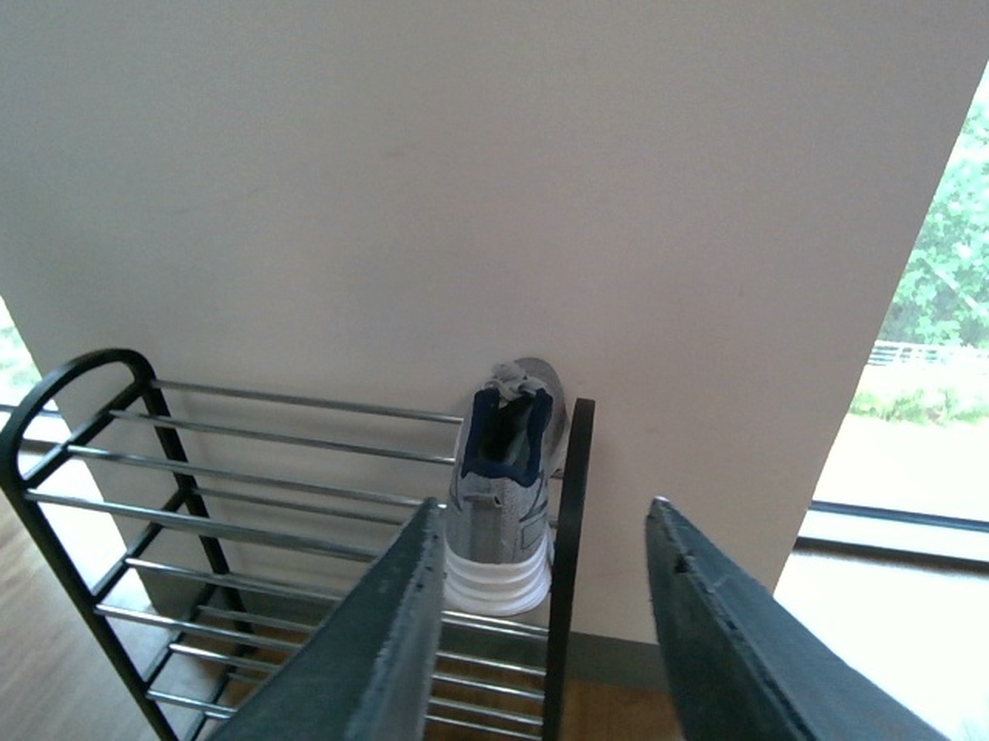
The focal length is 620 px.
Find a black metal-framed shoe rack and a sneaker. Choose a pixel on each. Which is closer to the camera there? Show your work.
Black metal-framed shoe rack: at (207, 497), depth ≈ 77.1 cm
Sneaker: at (510, 443), depth ≈ 46.3 cm
Depths: 46.3 < 77.1
Closer: sneaker
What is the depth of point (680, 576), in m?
0.08
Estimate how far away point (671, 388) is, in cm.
59.0
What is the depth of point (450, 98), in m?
0.49
